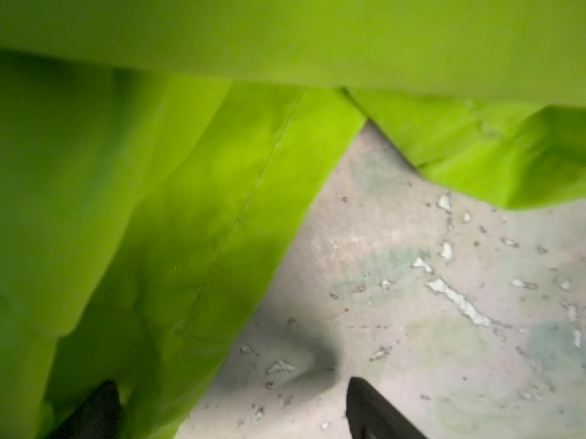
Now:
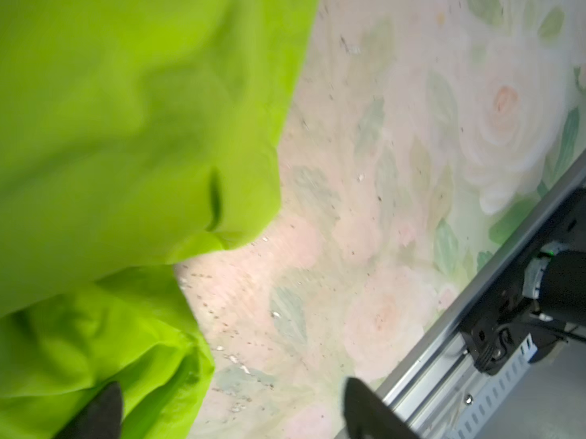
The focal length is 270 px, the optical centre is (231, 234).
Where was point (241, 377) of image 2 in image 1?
[563, 348]
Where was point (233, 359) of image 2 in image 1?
[573, 314]
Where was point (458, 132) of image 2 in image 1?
out of view
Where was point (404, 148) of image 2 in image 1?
out of view
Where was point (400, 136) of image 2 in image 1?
out of view
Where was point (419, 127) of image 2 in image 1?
out of view
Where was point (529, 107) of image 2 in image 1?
out of view
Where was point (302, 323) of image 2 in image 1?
out of view
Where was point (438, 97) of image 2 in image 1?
out of view
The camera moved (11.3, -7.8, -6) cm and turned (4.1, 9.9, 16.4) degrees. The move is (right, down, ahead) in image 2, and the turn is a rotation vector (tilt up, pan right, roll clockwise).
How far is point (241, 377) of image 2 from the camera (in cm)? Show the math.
Match in image 1: (563, 348)
Lens distortion: small, but non-square pixels can throw off triangulation
Depth ≈ 18.7 cm
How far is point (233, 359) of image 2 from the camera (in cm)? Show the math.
Match in image 1: (573, 314)
Lens distortion: small, but non-square pixels can throw off triangulation
Depth ≈ 18.3 cm
